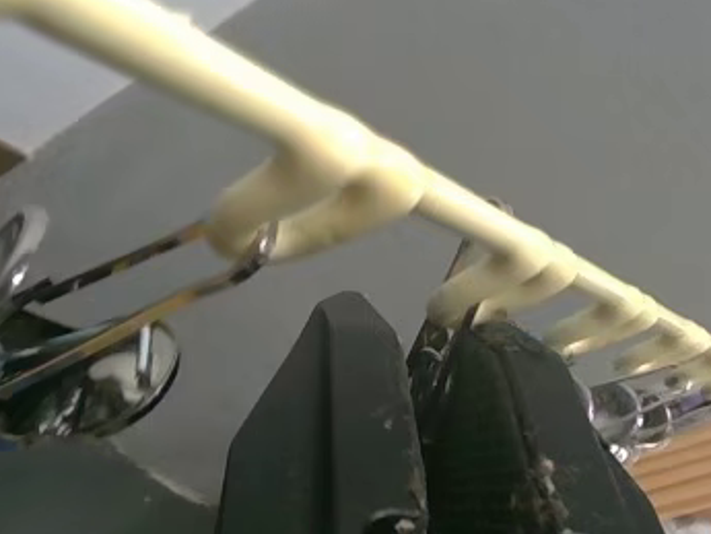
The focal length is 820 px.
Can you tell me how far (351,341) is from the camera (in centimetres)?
7.7

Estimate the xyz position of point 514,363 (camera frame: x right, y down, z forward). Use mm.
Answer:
(15, 10, 79)

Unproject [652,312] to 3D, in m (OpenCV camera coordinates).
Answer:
(0.043, 0.007, 0.117)

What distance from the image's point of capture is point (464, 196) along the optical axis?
83 mm

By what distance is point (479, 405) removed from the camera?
77 millimetres

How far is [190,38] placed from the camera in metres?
0.068

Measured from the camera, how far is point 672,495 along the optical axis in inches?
17.89

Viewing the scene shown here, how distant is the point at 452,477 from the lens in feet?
0.254

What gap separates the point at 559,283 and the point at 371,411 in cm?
3.6

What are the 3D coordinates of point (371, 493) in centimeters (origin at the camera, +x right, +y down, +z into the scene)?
(0.1, 1.8, 6.2)

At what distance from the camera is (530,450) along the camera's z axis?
0.068 meters

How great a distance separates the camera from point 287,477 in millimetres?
66

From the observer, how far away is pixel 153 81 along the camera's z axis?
0.068 m
